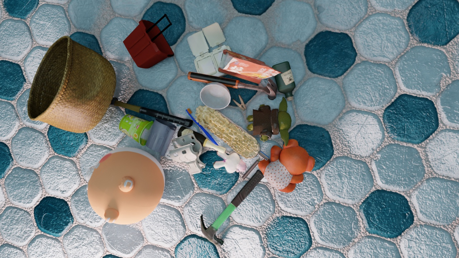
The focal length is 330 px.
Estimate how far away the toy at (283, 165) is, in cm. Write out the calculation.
Opposite edges: (268, 182), (303, 147)
Actual size across the line of sight: about 16.9 cm
Size in pixels = sqrt((303 - 268)^2 + (182 - 147)^2) = 49 px
Depth = focal length * actual size / size in pixels = 330 * 16.9 / 49 = 113.8 cm
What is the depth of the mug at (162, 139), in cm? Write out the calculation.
Opposite edges: (167, 121), (154, 150)
Actual size across the line of sight: about 11.8 cm
Size in pixels = sqrt((167 - 154)^2 + (150 - 121)^2) = 32 px
Depth = focal length * actual size / size in pixels = 330 * 11.8 / 32 = 121.7 cm
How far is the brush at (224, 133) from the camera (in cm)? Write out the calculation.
Opposite edges: (197, 107), (257, 154)
Actual size across the line of sight: about 27.4 cm
Size in pixels = sqrt((257 - 197)^2 + (154 - 107)^2) = 76 px
Depth = focal length * actual size / size in pixels = 330 * 27.4 / 76 = 119.0 cm
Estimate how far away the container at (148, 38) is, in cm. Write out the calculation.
Opposite edges: (125, 47), (171, 23)
Actual size across the line of sight: about 18.5 cm
Size in pixels = sqrt((171 - 125)^2 + (47 - 23)^2) = 52 px
Depth = focal length * actual size / size in pixels = 330 * 18.5 / 52 = 117.4 cm
